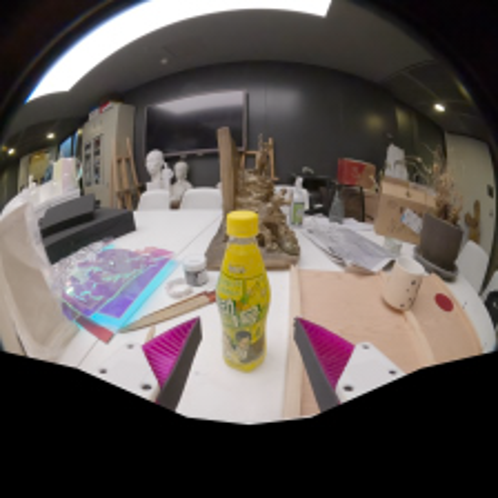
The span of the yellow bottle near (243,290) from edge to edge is 5.8 centimetres.
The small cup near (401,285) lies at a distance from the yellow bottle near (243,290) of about 34.9 centimetres.
